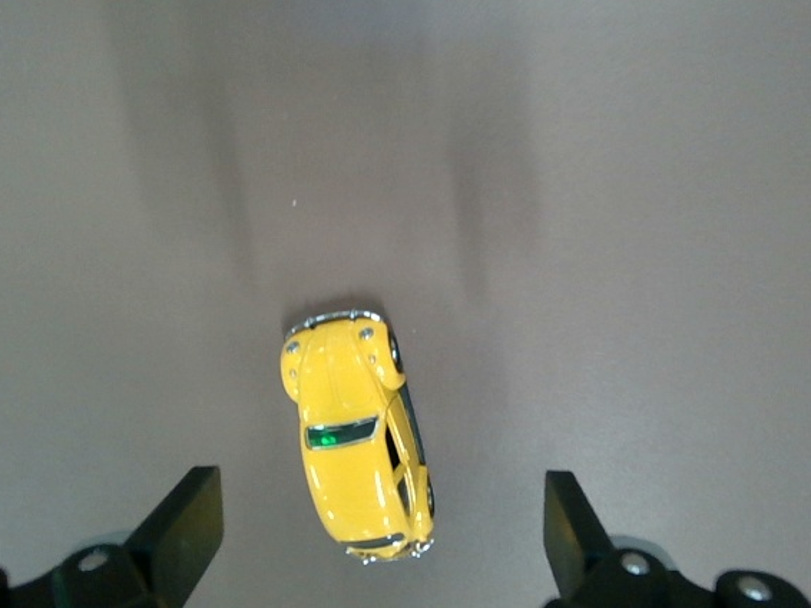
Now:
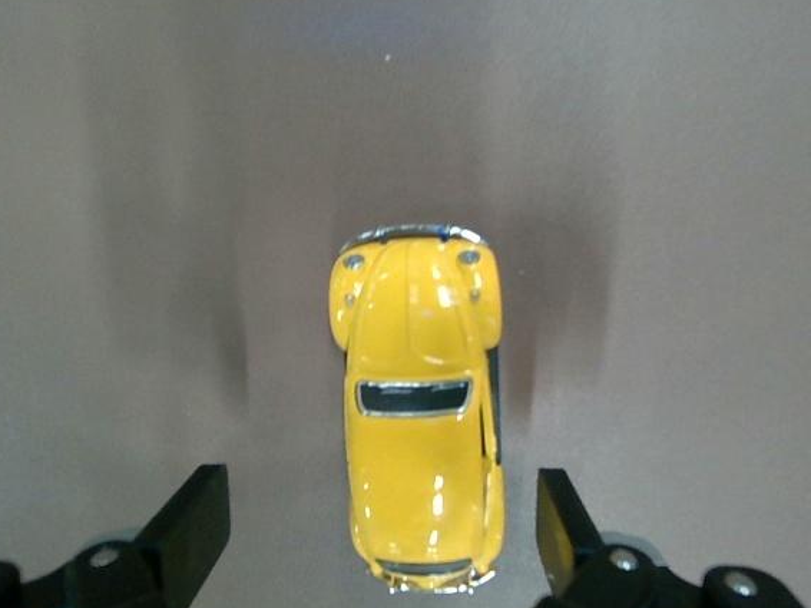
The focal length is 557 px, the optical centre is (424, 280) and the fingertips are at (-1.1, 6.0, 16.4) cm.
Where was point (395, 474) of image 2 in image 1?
[339, 486]
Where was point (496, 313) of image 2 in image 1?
[391, 367]
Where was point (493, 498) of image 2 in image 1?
[415, 490]
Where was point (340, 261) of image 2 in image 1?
[284, 348]
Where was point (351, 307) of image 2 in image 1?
[295, 378]
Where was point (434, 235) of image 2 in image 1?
[345, 318]
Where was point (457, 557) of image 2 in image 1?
[391, 533]
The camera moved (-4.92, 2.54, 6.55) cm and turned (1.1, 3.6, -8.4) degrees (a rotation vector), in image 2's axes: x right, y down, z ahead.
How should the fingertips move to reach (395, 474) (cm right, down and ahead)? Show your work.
In image 1: (339, 486)
Lens distortion: small
Without the rotation = (339, 486) rotated by (-1.1, -3.6, 8.4) degrees = (271, 484)
Shift in x = 271 − 395 = -124 px
Pixels from centre = 271 − 424 = -153 px
Depth = (focal length × move right − pixels from centre × move ahead) ÷ shift = (557 × (-4.92) − (-153) × 6.55) ÷ (-124) = (-2740.44 − (-1002.15)) ÷ (-124) = -1738.29 ÷ (-124) = 14.0 cm
Right of the camera = (x − centre x) × depth ÷ focal length = (395 − 424) × 14.0 ÷ 557 = -0.7 cm
Down from the camera = (y − centre y) × depth ÷ focal length = (474 − 280) × 14.0 ÷ 557 = 4.9 cm
From the fingertips = (right, down, depth) − fingertips = (-0.7, 4.9, 14.0) − (-1.1, 6.0, 16.4) = (0.4, -1.1, -2.4) cm
Between the fingers? maybe
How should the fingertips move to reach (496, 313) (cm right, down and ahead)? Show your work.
In image 1: (391, 367)
Lens distortion: small
Without the rotation = (391, 367) rotated by (-1.1, -3.6, 8.4) degrees = (342, 370)
Shift in x = 342 − 496 = -154 px
Pixels from centre = 342 − 424 = -82 px
Depth = (focal length × move right − pixels from centre × move ahead) ÷ shift = (557 × (-4.92) − (-82) × 6.55) ÷ (-154) = (-2740.44 − (-537.1)) ÷ (-154) = -2203.34 ÷ (-154) = 14.3 cm
Right of the camera = (x − centre x) × depth ÷ focal length = (496 − 424) × 14.3 ÷ 557 = 1.8 cm
Down from the camera = (y − centre y) × depth ÷ focal length = (313 − 280) × 14.3 ÷ 557 = 0.8 cm
From the fingertips = (right, down, depth) − fingertips = (1.8, 0.8, 14.3) − (-1.1, 6.0, 16.4) = (2.9, -5.2, -2.1) cm
Between the fingers? no
